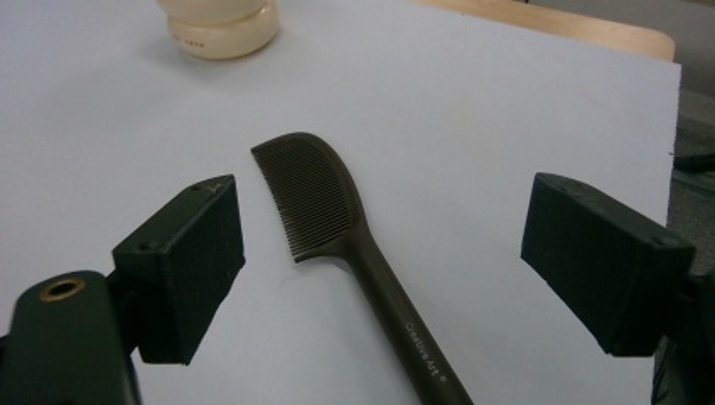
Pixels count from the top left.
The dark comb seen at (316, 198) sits 23.2 centimetres from the camera.
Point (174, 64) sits 33.7 centimetres from the camera.
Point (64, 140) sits 27.8 centimetres from the camera.
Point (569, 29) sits 38.6 centimetres from the camera.
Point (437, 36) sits 35.7 centimetres from the camera.
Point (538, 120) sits 27.6 centimetres from the camera.
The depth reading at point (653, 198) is 23.0 centimetres.
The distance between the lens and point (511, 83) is 30.6 centimetres.
